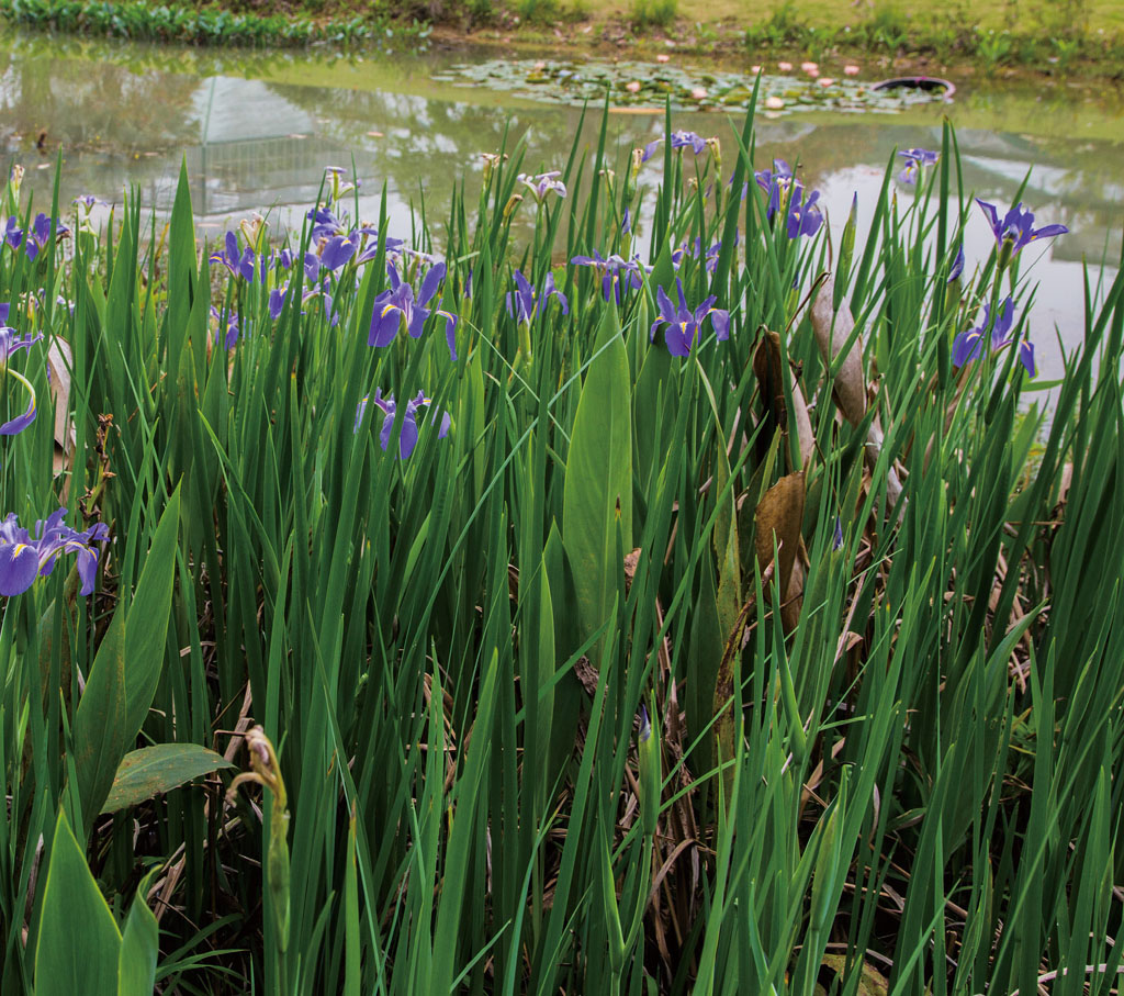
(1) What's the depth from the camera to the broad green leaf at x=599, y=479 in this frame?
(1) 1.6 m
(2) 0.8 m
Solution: (1)
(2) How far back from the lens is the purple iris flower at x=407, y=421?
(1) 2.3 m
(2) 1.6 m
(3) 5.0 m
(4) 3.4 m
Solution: (2)
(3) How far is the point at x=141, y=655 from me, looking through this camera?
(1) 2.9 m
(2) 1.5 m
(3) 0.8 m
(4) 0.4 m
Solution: (2)
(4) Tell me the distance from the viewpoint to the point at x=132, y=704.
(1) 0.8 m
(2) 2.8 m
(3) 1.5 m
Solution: (3)
